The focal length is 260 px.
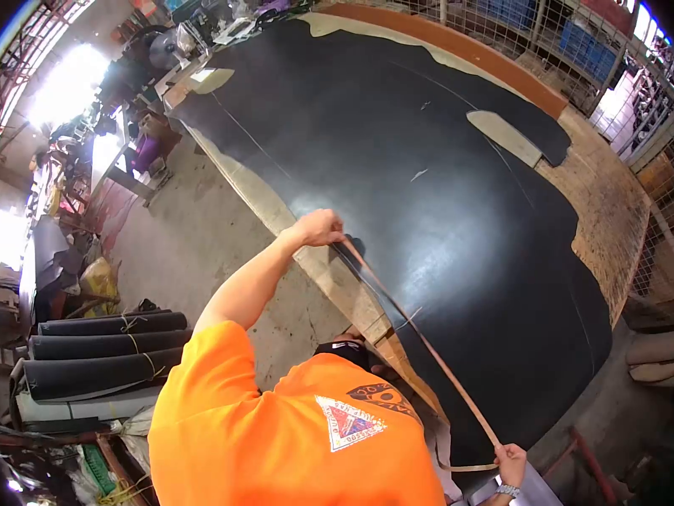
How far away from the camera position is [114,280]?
199.9 centimetres

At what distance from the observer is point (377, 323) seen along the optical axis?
58.7 centimetres

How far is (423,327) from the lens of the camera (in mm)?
542

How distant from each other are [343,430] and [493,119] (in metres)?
0.903

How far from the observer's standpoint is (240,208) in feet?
5.689

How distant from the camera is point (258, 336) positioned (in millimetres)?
1518

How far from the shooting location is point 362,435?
19.8 centimetres

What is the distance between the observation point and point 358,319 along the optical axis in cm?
60.8

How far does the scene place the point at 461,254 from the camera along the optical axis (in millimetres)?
587

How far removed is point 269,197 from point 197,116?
687mm

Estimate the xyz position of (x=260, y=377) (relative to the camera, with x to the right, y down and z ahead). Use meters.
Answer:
(-0.496, 0.803, 1.488)

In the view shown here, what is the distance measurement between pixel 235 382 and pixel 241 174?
0.725 m

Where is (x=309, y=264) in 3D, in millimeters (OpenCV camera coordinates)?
(-71, 28, 663)

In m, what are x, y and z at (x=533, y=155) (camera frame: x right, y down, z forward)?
(0.617, -0.314, 0.595)

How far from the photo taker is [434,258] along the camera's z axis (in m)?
0.584

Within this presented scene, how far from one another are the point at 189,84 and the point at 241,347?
1.611 m

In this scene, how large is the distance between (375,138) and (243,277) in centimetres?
54.9

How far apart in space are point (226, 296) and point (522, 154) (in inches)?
33.82
